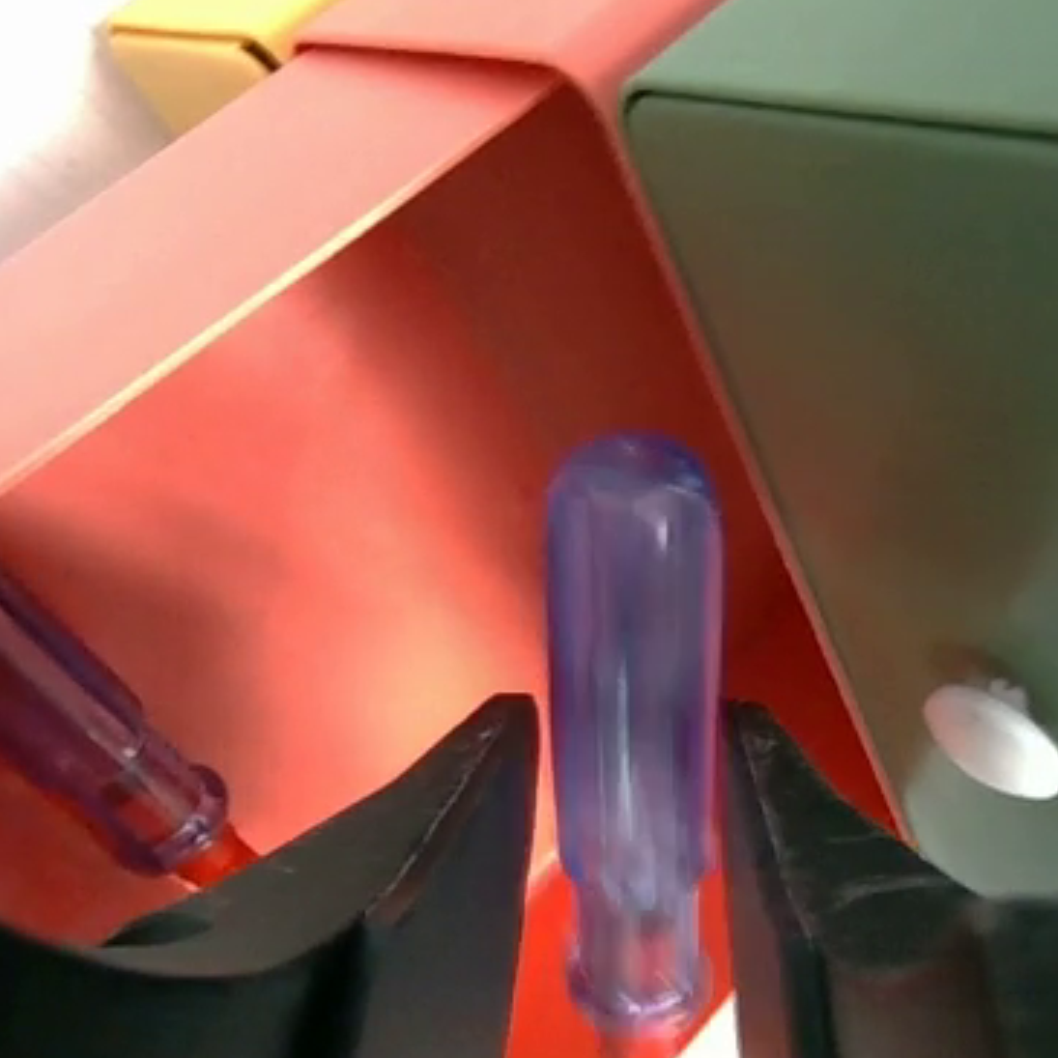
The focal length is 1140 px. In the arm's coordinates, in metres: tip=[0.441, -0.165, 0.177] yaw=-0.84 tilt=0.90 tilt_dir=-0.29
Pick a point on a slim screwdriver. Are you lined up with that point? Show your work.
Slim screwdriver: pixel (630, 731)
Spot straight below the gripper: (624, 724)
Gap right in the image ≈ -0.007 m
Gap up in the image ≈ 0.006 m
Image right, in the arm's axes = (cos(yaw), sin(yaw)) = (cos(-0.84), sin(-0.84)) = (0.667, -0.745)
Image up, in the arm's axes = (-sin(yaw), cos(yaw)) = (0.745, 0.667)
Move = gap right × image right + gap up × image up = -0.007 × (0.667, -0.745) + 0.006 × (0.745, 0.667) = (0.000, 0.009) m
Goal = tip + move = (0.441, -0.165) + (0.000, 0.009) = (0.441, -0.156) m
Length of the move = √(0.000² + 0.009²) = 0.009 m
Lined up (within 0.02 m)? 0.009 < 0.02, so yes
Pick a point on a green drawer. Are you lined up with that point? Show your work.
Green drawer: pixel (1036, 384)
Spot straight below the gripper: (624, 724)
Gap right in the image ≈ 0.011 m
Gap up in the image ≈ 0.052 m
Image right, in the arm's axes = (cos(yaw), sin(yaw)) = (cos(-0.84), sin(-0.84)) = (0.667, -0.745)
Image up, in the arm's axes = (-sin(yaw), cos(yaw)) = (0.745, 0.667)
Move = gap right × image right + gap up × image up = 0.011 × (0.667, -0.745) + 0.052 × (0.745, 0.667) = (0.046, 0.026) m
Goal = tip + move = (0.441, -0.165) + (0.046, 0.026) = (0.487, -0.139) m
Length of the move = √(0.046² + 0.026²) = 0.053 m
Lined up (within 0.02 m)? 0.053 ≥ 0.02, so no
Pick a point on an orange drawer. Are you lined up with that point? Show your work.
Orange drawer: pixel (369, 442)
Spot straight below the gripper: (624, 724)
Gap right in the image ≈ 0.015 m (measured parallel to the ground, though from here the point appears left of the landing spot)
Gap up in the image ≈ 0.016 m
Image right, in the arm's axes = (cos(yaw), sin(yaw)) = (cos(-0.84), sin(-0.84)) = (0.667, -0.745)
Image up, in the arm's axes = (-sin(yaw), cos(yaw)) = (0.745, 0.667)
Move = gap right × image right + gap up × image up = 0.015 × (0.667, -0.745) + 0.016 × (0.745, 0.667) = (0.022, -0.001) m
Goal = tip + move = (0.441, -0.165) + (0.022, -0.001) = (0.463, -0.166) m
Length of the move = √(0.022² + (-0.001)²) = 0.022 m
Lined up (within 0.02 m)? 0.022 ≥ 0.02, so no
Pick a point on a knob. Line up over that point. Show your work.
Knob: pixel (998, 737)
Spot straight below the gripper: (624, 724)
Gap right in the image ≈ 0.036 m
Gap up in the image ≈ -0.004 m
Image right, in the arm's axes = (cos(yaw), sin(yaw)) = (cos(-0.84), sin(-0.84)) = (0.667, -0.745)
Image up, in the arm's axes = (-sin(yaw), cos(yaw)) = (0.745, 0.667)
Move = gap right × image right + gap up × image up = 0.036 × (0.667, -0.745) + (-0.004) × (0.745, 0.667) = (0.021, -0.029) m
Goal = tip + move = (0.441, -0.165) + (0.021, -0.029) = (0.462, -0.194) m
Length of the move = √(0.021² + (-0.029)²) = 0.036 m
Lined up already (within 0.02 m)? 0.036 ≥ 0.02, so no
